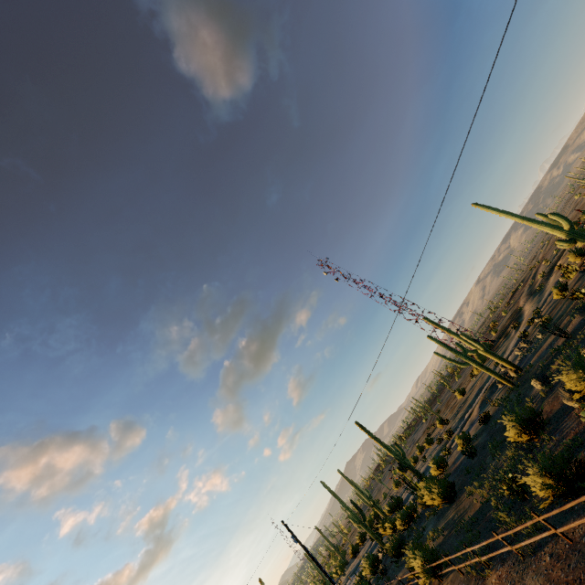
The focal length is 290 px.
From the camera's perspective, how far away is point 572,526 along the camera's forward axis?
821cm

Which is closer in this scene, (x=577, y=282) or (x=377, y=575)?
(x=377, y=575)

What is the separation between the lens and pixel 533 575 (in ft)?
29.9

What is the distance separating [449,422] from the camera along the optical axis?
56.6 metres

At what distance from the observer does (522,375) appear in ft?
87.6

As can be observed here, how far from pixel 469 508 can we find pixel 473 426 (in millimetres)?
15453

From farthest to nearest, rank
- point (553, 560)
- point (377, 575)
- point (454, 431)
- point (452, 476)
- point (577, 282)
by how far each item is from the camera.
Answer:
point (454, 431) > point (577, 282) > point (377, 575) > point (452, 476) > point (553, 560)

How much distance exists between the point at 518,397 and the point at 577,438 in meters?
13.3

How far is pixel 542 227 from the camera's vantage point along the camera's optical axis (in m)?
21.5

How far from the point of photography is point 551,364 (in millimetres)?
21594

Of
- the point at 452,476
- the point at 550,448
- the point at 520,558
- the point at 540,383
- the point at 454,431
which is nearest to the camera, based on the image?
the point at 520,558

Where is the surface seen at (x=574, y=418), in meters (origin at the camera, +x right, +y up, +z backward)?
(12.99, -5.79, -13.48)

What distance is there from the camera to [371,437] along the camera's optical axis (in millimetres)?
31438

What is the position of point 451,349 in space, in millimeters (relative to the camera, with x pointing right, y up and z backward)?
(15630, -5630, -28828)

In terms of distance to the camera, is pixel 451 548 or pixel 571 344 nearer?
pixel 451 548

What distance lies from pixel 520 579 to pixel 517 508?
3.99 m

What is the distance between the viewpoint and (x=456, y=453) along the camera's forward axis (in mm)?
30422

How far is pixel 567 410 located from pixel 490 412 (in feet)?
53.0

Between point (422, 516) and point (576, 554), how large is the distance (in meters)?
23.2

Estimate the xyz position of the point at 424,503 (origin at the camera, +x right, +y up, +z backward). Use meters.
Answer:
(11.71, -18.67, -25.92)

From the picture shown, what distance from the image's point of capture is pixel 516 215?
2239 centimetres

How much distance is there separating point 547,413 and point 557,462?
8.32m

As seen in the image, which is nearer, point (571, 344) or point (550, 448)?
point (550, 448)
